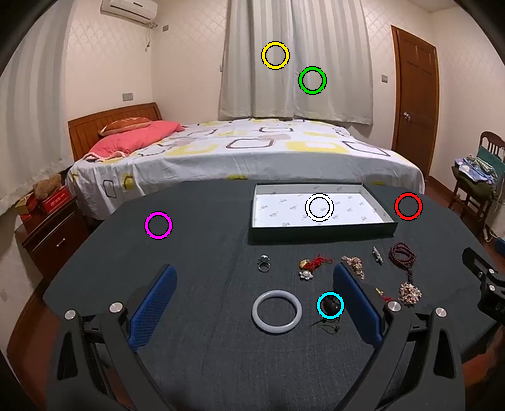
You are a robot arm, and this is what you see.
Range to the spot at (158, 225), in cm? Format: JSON {"value_cm": 44.7}
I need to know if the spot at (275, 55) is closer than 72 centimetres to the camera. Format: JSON {"value": false}
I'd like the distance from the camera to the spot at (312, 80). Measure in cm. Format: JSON {"value_cm": 157.7}
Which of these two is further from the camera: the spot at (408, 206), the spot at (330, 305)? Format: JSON {"value": "spot at (408, 206)"}
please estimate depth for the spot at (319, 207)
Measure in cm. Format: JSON {"value_cm": 47.8}
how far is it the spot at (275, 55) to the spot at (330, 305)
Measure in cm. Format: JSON {"value_cm": 212.9}
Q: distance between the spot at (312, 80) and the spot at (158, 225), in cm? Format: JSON {"value_cm": 195.5}
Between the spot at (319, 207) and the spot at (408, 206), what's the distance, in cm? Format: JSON {"value_cm": 32.2}
